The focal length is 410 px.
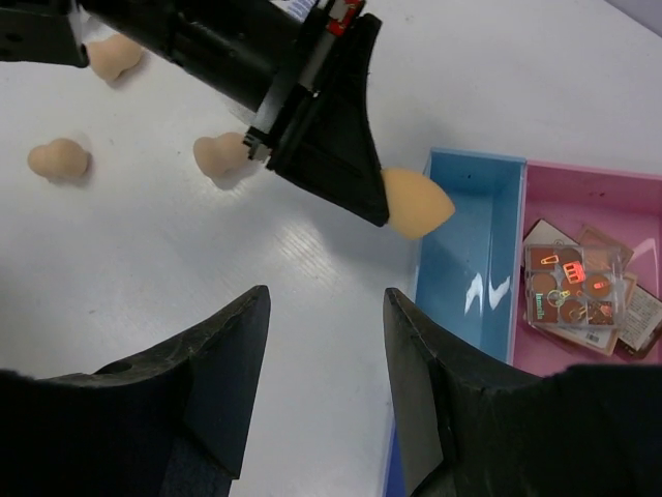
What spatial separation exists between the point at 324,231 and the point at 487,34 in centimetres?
26.6

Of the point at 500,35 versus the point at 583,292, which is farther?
the point at 500,35

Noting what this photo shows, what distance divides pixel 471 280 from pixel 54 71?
498 mm

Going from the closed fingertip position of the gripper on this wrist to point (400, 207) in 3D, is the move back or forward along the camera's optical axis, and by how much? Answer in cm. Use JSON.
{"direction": "forward", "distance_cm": 10.8}

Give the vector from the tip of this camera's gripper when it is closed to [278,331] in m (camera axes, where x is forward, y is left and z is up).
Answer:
(0.226, 0.051, -0.061)

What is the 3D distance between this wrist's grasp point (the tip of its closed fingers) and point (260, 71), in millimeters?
131

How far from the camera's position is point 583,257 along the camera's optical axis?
1.055 feet

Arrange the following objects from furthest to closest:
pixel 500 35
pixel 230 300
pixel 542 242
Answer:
pixel 500 35 → pixel 230 300 → pixel 542 242

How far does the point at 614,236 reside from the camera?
364 millimetres

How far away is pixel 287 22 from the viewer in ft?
0.687

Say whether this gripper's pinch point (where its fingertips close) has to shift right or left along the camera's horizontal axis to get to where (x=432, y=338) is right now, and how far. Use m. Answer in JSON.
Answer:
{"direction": "right", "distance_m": 0.028}

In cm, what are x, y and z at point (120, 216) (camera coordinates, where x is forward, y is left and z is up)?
(41.0, 22.3, 2.9)

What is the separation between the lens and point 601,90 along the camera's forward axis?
39.6cm

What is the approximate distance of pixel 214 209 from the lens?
0.403 metres

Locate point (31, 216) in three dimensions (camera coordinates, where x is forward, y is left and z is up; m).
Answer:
(0.417, 0.321, 0.030)

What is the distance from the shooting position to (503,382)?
6.6 centimetres

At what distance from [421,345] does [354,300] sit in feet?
0.940

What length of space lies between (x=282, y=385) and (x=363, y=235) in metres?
0.156

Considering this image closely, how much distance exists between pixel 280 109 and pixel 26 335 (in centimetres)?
36.8

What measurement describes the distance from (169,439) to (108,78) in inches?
18.50

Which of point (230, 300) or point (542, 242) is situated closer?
point (542, 242)

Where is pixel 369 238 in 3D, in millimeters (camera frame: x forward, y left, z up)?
(385, -28, 7)

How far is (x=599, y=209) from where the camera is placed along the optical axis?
1.209 ft

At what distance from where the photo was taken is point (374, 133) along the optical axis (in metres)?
0.405

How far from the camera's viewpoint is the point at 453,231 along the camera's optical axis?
1.237 feet

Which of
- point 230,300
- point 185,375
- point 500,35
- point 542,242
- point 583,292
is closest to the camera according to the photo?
point 185,375

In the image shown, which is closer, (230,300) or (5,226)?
(230,300)
